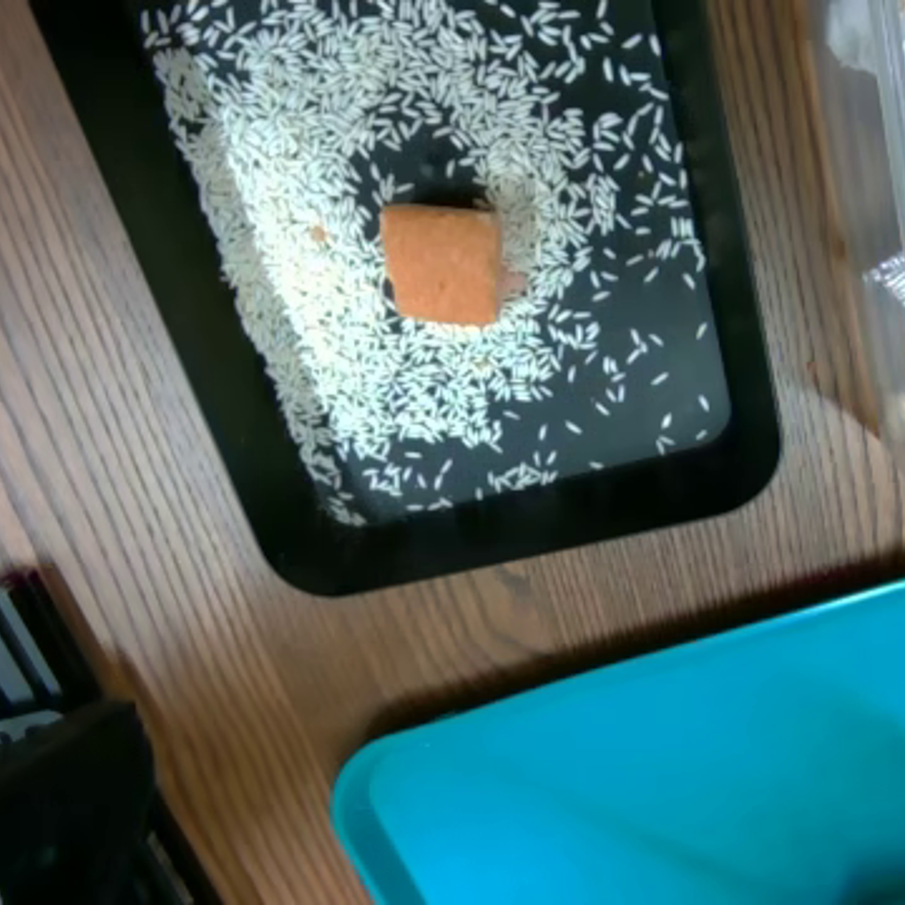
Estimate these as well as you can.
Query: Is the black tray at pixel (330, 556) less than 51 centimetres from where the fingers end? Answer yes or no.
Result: yes
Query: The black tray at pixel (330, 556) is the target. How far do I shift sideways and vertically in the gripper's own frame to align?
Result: left 8.0 centimetres / down 10.2 centimetres
